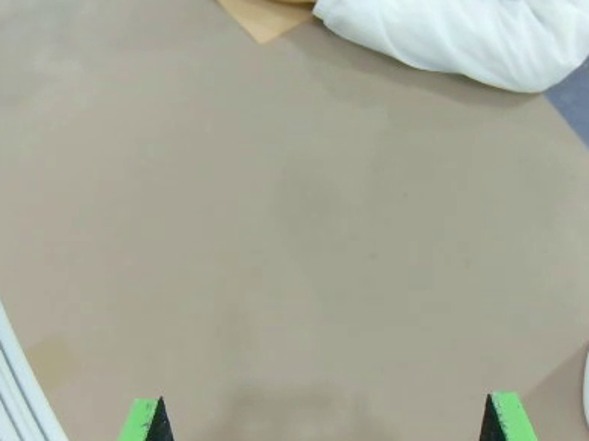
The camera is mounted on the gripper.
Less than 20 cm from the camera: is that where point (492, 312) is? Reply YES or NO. NO
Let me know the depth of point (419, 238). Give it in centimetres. 50 cm
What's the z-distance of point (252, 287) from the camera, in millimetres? 479 mm
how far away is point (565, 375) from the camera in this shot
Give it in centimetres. 46 cm
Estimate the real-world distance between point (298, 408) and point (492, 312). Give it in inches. 8 in
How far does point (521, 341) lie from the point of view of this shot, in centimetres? 47 cm
